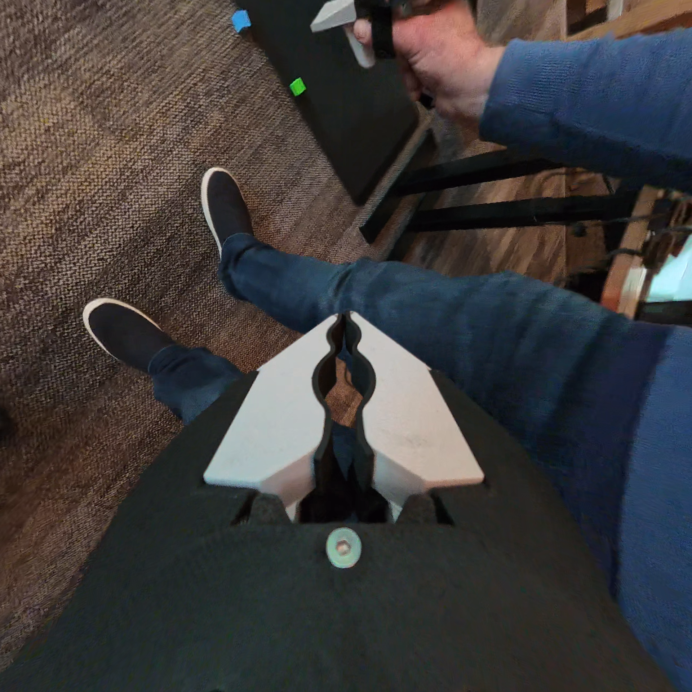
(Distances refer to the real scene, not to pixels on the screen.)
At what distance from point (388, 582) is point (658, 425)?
0.22 metres

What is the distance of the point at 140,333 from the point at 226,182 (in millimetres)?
406

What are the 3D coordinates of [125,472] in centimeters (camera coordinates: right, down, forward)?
(-55.6, 31.9, 73.2)

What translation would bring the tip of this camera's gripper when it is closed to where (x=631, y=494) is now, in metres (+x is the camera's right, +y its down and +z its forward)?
(0.168, 0.103, 0.019)

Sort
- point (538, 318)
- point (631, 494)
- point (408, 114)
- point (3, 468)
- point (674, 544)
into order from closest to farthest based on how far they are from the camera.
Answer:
point (674, 544) → point (631, 494) → point (538, 318) → point (3, 468) → point (408, 114)

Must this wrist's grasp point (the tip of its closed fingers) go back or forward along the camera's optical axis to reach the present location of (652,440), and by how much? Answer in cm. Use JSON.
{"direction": "forward", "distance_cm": 2.4}

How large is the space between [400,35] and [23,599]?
1.23 meters

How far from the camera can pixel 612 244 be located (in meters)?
0.71

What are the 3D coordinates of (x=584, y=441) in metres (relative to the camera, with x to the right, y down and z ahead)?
(0.168, 0.067, 0.205)

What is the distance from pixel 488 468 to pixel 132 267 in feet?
2.63

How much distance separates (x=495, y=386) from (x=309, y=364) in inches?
8.75

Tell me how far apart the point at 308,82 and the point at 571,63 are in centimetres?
82.0

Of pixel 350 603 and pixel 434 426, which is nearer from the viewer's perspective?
pixel 350 603

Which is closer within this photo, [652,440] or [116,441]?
[652,440]

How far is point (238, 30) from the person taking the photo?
67.6 centimetres

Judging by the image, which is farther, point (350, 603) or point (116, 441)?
point (116, 441)

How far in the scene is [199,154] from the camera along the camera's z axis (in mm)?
687

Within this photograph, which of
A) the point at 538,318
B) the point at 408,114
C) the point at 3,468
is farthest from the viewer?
the point at 408,114

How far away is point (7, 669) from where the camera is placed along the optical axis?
2.164 ft

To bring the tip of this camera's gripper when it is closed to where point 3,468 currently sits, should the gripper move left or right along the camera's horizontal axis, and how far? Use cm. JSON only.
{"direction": "left", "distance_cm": 68.5}

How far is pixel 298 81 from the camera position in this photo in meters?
0.77

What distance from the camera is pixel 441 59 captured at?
288mm

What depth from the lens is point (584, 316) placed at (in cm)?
24.2

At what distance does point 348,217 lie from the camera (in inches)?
40.61

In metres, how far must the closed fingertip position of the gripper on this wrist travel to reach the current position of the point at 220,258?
0.73

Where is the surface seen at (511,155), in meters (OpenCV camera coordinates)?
(0.489, -0.562, 0.855)

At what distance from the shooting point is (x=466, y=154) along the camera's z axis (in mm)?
1449
